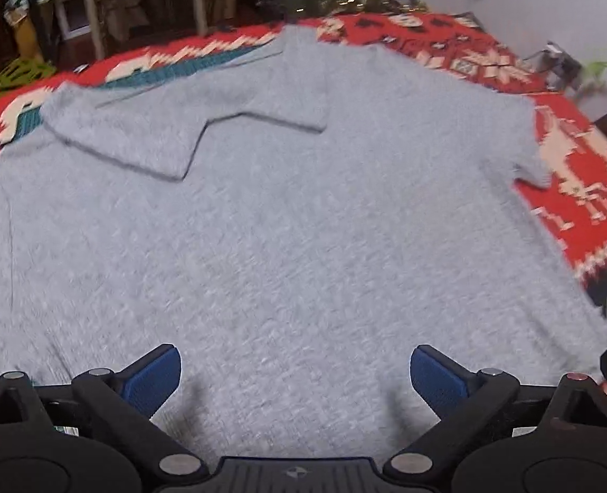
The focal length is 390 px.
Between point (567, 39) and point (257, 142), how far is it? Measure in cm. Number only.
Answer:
124.5
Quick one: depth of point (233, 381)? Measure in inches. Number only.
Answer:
7.6
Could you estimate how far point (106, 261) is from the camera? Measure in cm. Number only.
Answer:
22.6
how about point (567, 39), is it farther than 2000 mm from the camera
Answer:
no
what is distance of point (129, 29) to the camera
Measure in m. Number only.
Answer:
1.315
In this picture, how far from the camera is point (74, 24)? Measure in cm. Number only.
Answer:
135.0
